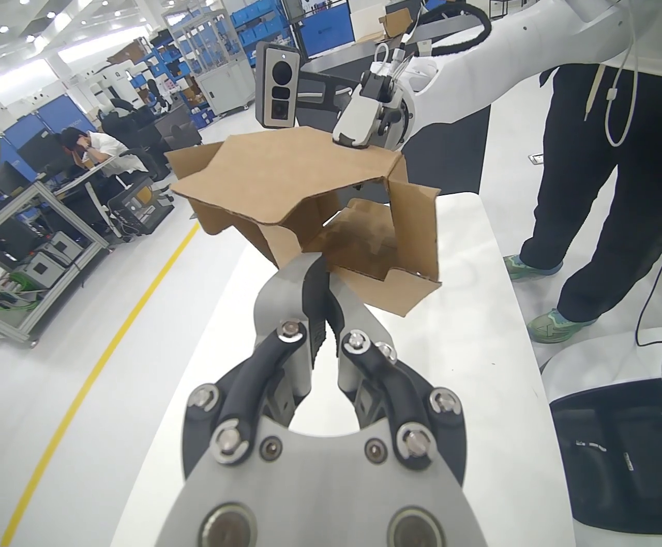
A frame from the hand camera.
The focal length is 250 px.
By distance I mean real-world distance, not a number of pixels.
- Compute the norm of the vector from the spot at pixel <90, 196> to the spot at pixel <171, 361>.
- 2.18 m.
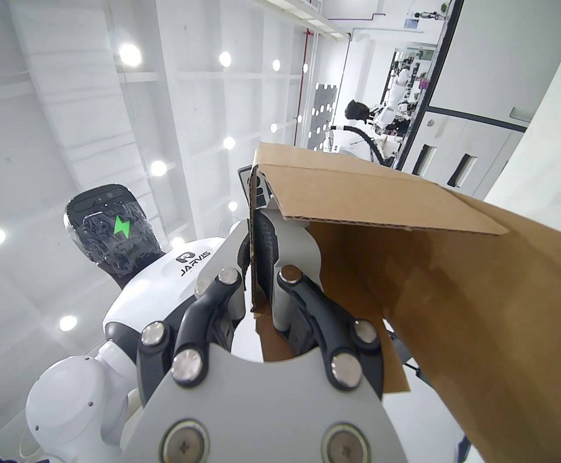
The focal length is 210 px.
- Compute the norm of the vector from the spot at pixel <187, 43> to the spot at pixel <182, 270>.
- 4.43 m.
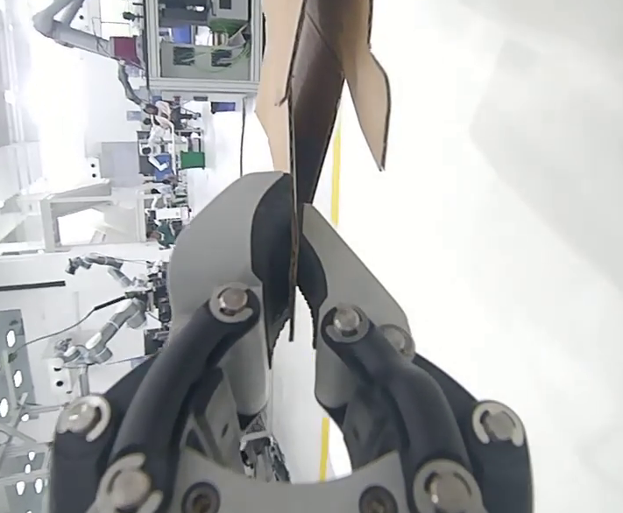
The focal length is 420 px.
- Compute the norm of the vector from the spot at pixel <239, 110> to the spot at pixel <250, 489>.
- 4.40 m.
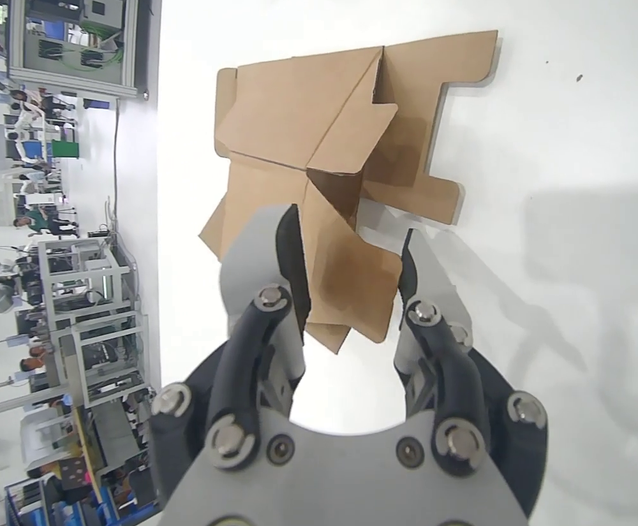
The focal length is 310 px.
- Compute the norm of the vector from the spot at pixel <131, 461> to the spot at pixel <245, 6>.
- 4.31 m.
